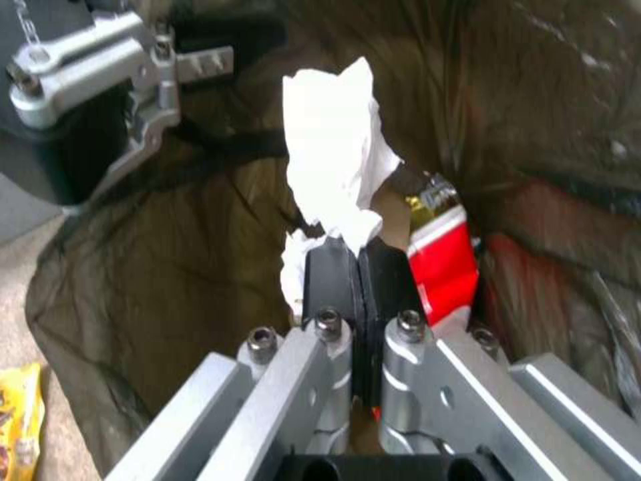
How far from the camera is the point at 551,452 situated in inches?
2.30

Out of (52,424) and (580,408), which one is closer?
(580,408)

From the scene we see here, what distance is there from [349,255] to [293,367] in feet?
0.170

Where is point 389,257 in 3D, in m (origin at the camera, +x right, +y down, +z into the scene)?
(0.025, 0.005, 0.119)

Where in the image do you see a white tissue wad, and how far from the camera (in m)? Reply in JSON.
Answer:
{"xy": [334, 153], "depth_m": 0.128}

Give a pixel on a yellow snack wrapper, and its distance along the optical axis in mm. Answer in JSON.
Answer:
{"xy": [19, 413], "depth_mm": 527}

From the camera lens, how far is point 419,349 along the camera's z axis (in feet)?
0.296

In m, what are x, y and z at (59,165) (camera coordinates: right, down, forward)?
(-0.111, -0.024, 0.136)

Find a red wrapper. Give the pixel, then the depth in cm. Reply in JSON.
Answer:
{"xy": [440, 261], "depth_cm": 30.4}

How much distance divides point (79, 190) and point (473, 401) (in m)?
0.172

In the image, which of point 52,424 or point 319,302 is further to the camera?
point 52,424

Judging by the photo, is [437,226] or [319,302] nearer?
[319,302]

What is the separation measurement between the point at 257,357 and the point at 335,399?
0.025 m

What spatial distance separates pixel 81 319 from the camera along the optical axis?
18.3 centimetres

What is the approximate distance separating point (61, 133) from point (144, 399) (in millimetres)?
127

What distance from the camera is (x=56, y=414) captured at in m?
0.540

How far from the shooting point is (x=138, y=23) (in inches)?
5.81

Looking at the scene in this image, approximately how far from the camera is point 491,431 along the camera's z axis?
67 mm

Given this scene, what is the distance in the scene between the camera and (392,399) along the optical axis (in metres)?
0.096

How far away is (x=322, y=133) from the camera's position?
13.0 cm
